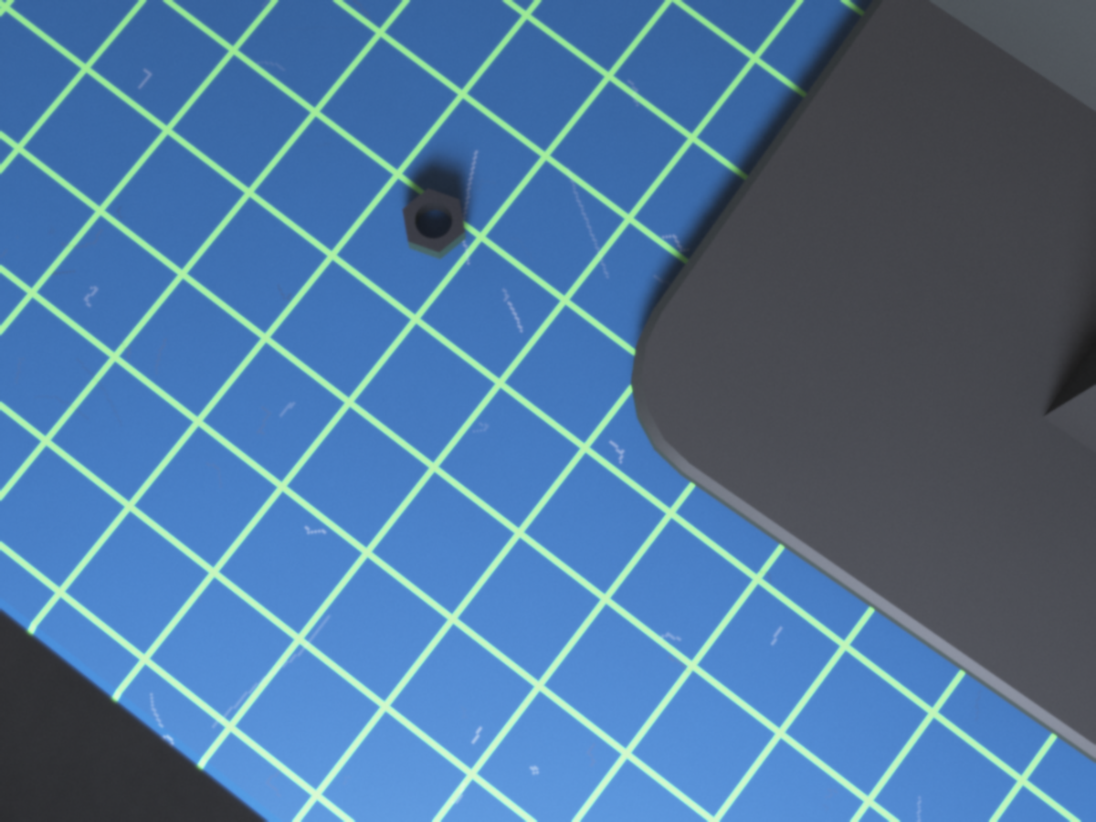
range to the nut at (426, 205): 45.0 cm
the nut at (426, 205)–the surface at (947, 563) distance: 13.8 cm
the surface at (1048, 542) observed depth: 43.5 cm
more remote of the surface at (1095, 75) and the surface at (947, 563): The surface at (947, 563)
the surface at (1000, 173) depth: 44.8 cm
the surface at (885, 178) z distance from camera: 44.7 cm
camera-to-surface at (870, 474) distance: 43.7 cm
